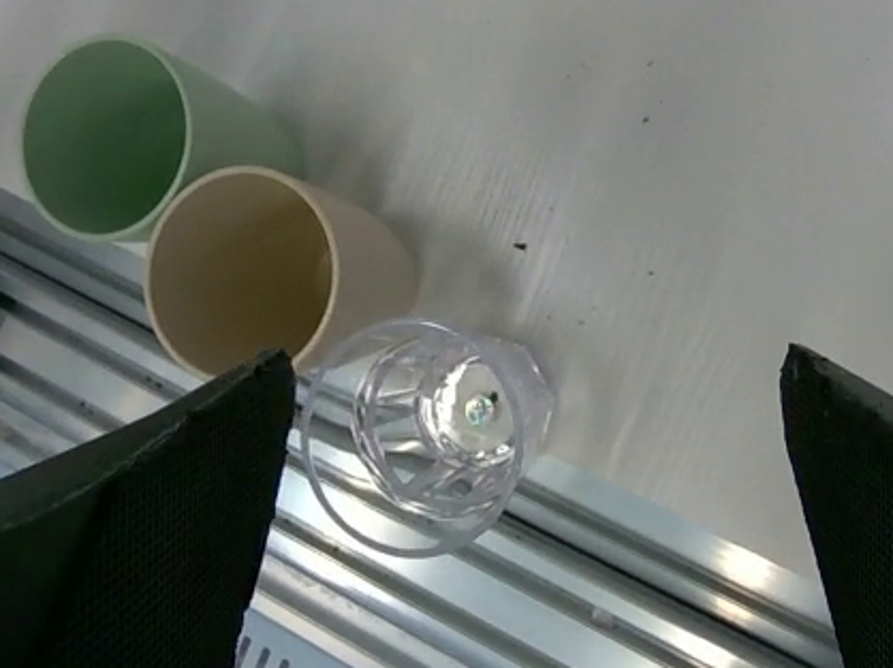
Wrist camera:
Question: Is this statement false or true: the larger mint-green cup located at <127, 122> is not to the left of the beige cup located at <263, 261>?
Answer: false

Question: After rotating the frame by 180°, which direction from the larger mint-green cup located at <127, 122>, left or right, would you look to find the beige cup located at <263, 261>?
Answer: left

